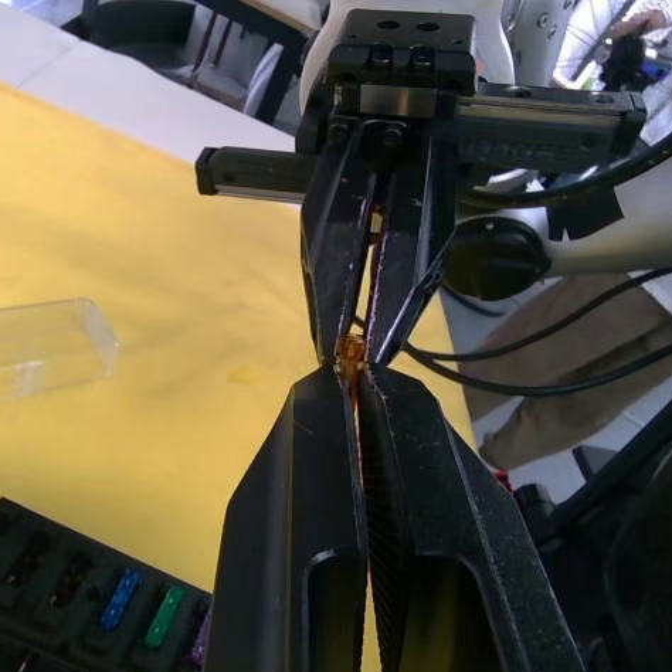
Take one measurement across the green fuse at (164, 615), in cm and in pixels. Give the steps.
Real size ~ 2.1 cm
Opposite edges: (149, 648), (178, 587)
Size in pixels = sqrt((178 - 149)**2 + (648 - 587)**2) = 68 px
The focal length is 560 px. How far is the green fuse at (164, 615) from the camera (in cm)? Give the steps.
Depth = focal length * real size / size in pixels = 560 * 2.1 / 68 = 17.3 cm
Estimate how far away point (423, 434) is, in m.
0.071
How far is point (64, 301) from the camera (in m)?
0.298
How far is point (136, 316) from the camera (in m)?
0.319
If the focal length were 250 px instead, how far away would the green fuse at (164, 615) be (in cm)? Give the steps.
Depth = focal length * real size / size in pixels = 250 * 2.1 / 68 = 7.7 cm
